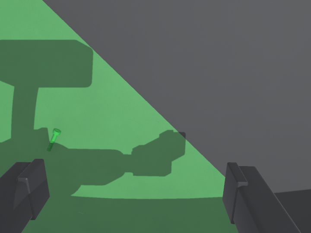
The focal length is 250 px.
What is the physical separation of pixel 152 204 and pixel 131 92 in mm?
103

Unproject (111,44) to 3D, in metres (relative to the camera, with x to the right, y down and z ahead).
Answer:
(-0.031, -0.051, 0.173)

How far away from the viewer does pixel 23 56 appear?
0.579 feet

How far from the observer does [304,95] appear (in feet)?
0.605

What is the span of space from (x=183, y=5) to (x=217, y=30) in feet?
0.094

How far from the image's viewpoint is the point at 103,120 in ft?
0.632

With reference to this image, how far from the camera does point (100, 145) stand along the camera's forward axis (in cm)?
20.0

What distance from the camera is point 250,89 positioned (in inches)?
7.22

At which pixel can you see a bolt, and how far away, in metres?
[56, 134], 0.191 metres

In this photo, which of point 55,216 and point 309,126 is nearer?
point 309,126

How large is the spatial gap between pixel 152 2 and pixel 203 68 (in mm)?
57

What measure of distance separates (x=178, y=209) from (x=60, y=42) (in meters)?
0.169

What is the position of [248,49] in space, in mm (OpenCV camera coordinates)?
(66, -47, 174)

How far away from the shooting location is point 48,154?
0.203 m

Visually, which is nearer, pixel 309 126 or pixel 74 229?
pixel 309 126

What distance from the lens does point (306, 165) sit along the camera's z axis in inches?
8.05

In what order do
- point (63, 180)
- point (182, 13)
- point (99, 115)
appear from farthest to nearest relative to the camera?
point (63, 180) > point (99, 115) > point (182, 13)

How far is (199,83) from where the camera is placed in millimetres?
182
